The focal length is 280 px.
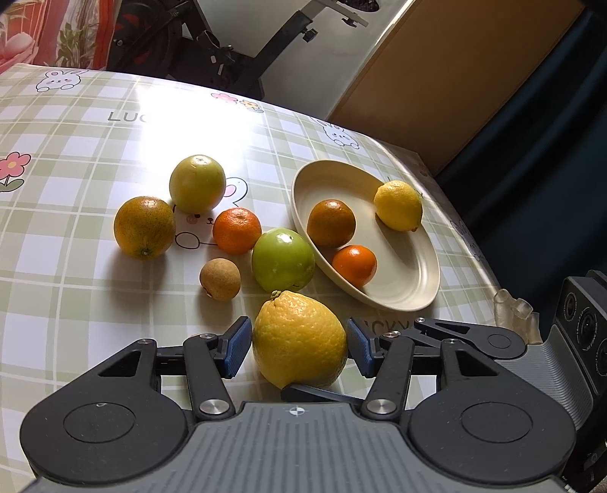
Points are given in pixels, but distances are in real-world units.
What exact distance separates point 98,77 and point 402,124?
2.030 feet

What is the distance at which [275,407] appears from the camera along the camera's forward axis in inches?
2.45

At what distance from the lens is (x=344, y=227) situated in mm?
238

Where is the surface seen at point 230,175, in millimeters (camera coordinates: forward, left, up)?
(263, 65, 79)

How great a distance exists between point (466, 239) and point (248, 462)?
0.537 meters

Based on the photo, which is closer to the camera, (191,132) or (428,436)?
(428,436)

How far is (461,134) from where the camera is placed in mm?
556

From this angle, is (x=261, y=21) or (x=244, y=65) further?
(x=261, y=21)

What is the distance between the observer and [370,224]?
318 mm

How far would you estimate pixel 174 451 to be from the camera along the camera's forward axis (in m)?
0.044

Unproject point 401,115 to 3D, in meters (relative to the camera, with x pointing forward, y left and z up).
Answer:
(0.568, -0.242, 0.327)

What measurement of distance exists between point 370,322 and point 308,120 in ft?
1.124

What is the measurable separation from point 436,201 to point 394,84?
0.920ft

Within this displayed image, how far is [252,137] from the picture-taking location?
31.9 centimetres

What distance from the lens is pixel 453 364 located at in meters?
0.074

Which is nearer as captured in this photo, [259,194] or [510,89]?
[259,194]

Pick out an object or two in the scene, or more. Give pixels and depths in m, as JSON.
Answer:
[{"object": "cream plate", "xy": [414, 288], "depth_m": 0.285}, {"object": "small lemon", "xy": [398, 205], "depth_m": 0.301}, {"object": "green apple", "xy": [283, 258], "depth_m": 0.186}, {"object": "tangerine", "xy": [355, 266], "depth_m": 0.224}, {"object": "small brown fruit", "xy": [220, 280], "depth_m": 0.172}, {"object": "large yellow lemon", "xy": [300, 338], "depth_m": 0.128}]

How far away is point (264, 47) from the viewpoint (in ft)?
2.447
